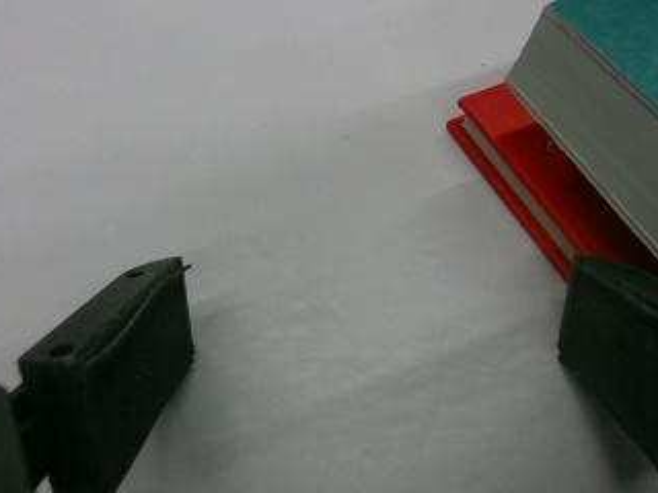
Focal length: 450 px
Operator: distance camera the spot at (648, 120)
Use mm. Number only.
Robot: 71
Operator: between the spot at (13, 105) and the spot at (463, 266) which is further from camera
Robot: spot at (13, 105)
Operator: Checking: how far is the spot at (404, 66) from the spot at (609, 241)? Use mm. Number only.
Robot: 81
Operator: Is the camera more than 62 millimeters away from the spot at (118, 181)? Answer yes or no.
Robot: Yes
Operator: Which is the more distant of the spot at (404, 66) and the spot at (609, 241)?
Robot: spot at (404, 66)
Operator: Is the spot at (383, 352) less than 200 millimeters from the camera? Answer yes or no.
Robot: Yes
